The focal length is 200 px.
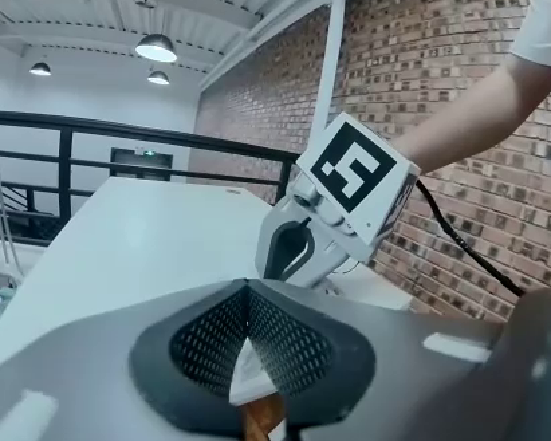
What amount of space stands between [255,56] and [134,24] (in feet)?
8.832

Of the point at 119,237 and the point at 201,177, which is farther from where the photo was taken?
the point at 201,177

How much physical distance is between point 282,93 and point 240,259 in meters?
1.919

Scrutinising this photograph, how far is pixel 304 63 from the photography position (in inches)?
57.79

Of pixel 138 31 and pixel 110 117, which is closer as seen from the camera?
pixel 138 31

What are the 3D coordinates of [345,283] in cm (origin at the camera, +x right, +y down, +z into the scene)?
(12.9, 11.8, 37.5)

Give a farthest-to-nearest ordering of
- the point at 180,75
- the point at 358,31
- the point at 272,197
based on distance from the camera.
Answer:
the point at 180,75 > the point at 272,197 > the point at 358,31

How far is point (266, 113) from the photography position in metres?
2.031

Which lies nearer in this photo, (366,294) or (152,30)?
(366,294)

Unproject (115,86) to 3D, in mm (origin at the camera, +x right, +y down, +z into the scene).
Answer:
(-4041, -3307, 3465)

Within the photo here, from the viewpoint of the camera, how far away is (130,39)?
2395 mm

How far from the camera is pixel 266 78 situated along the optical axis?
6.580ft

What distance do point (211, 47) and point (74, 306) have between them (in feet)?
16.221

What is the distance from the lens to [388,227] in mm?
167

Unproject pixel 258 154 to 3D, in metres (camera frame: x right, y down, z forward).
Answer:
(-0.110, -0.430, 1.277)

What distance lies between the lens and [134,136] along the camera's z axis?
84.5cm

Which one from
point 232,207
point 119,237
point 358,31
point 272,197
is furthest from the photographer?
point 272,197

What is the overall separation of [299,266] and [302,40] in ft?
6.949

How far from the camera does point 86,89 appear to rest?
306.5 cm

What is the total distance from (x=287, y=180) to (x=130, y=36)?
4.499 m

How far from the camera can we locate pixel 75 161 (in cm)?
74.8

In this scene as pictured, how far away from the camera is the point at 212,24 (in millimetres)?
2348

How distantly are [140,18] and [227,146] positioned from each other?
3.698m
